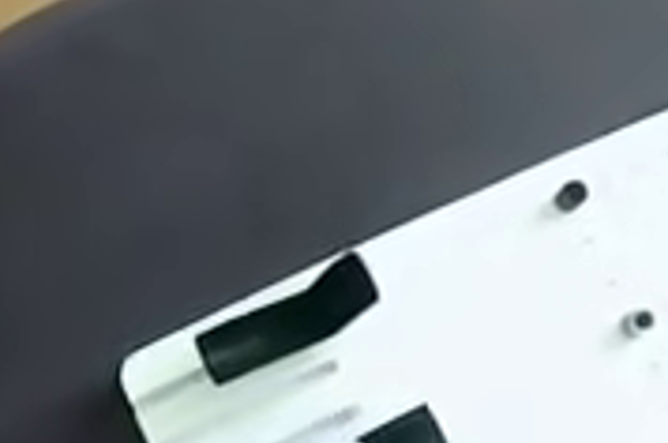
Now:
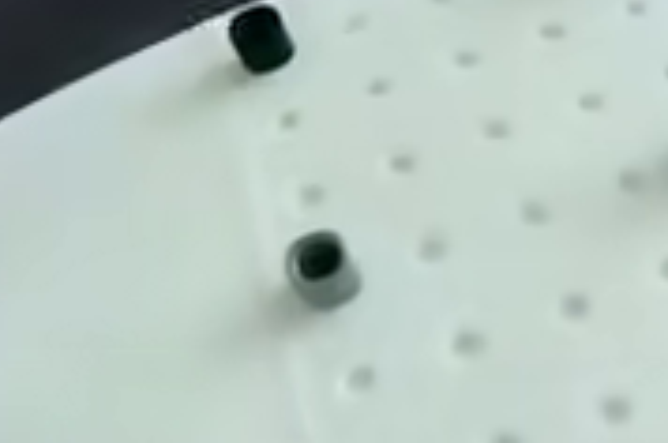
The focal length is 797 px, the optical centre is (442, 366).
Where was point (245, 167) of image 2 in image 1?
[576, 268]
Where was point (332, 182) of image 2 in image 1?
[618, 275]
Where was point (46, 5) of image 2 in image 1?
[370, 134]
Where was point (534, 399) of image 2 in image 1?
out of view
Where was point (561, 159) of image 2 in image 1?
out of view
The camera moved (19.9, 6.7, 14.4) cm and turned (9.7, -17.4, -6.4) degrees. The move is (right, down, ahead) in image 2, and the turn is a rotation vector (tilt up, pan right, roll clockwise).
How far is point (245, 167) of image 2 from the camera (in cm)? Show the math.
Same point in image 1: (576, 268)
Lens distortion: too large to triangulate
Depth by eye ≈ 16.1 cm
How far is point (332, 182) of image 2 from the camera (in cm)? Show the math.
Same point in image 1: (618, 275)
Lens distortion: small
With the camera's turn undone = (618, 275) rotated by (-9.7, 17.4, 6.4) degrees = (901, 446)
Disparity in x = 901 − 332 = 569 px
Pixels from centre = 901 − 442 = 459 px
Depth = (focal length × move right − pixels from centre × move ahead) ÷ disparity = (797 × 19.9 − 459 × 14.4) ÷ 569 = (15860.3 − 6609.6) ÷ 569 = 9250.7 ÷ 569 = 16.3 cm
